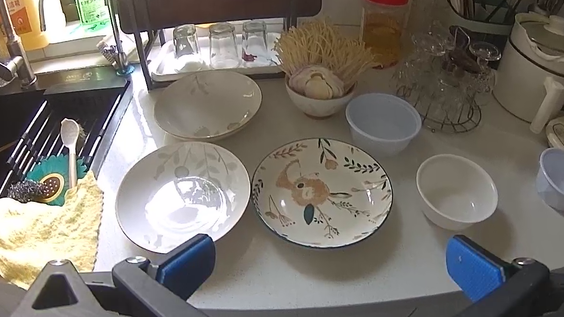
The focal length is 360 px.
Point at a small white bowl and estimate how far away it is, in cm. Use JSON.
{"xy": [458, 192], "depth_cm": 50.8}
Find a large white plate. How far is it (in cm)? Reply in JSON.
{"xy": [185, 190], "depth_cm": 47.1}
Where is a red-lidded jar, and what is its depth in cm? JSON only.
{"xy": [384, 0], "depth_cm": 64.8}
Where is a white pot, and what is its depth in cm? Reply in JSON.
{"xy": [535, 80], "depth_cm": 59.6}
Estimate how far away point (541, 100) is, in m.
0.610
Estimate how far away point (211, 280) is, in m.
0.387
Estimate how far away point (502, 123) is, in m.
0.651
